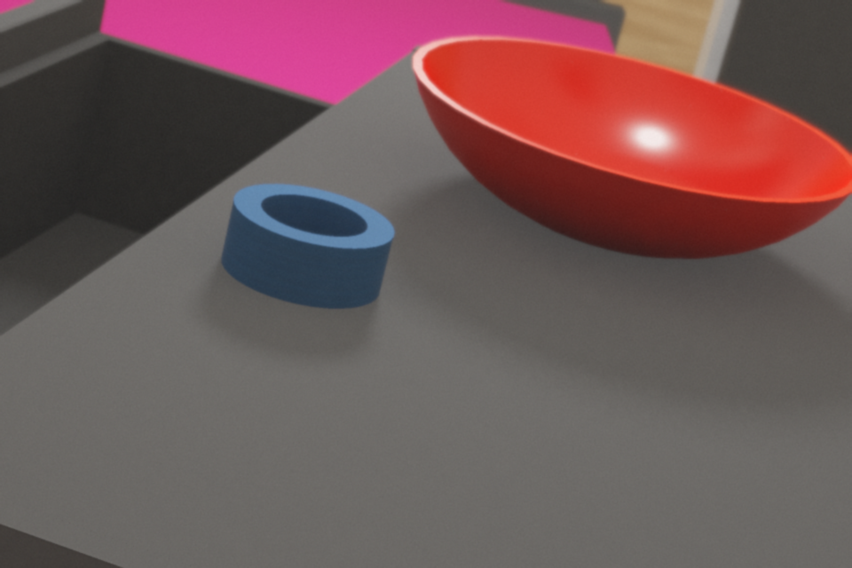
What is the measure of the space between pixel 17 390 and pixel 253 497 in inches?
2.62

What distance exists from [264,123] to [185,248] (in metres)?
0.295

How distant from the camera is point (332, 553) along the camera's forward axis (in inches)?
17.78

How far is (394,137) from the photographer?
75.4 cm

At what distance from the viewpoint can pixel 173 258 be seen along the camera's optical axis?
59.1 cm

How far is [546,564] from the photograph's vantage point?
18.51 inches

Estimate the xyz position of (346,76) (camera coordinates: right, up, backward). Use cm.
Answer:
(-6.7, 17.6, -173.4)

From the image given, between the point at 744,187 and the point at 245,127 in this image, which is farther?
the point at 245,127

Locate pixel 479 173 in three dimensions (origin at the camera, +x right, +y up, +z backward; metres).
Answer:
(0.018, 0.037, -0.678)

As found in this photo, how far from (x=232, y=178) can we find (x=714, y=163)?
0.644 feet

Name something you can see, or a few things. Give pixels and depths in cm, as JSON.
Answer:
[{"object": "bowl", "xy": [629, 138], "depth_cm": 77.4}]

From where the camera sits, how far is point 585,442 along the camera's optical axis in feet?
1.770

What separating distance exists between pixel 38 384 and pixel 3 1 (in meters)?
1.260

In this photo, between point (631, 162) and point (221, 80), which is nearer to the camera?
point (631, 162)

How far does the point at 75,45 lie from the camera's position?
34.55 inches

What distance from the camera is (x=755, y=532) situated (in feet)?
1.683

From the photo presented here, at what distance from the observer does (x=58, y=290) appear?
2.757 ft

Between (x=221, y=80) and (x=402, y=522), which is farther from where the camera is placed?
(x=221, y=80)
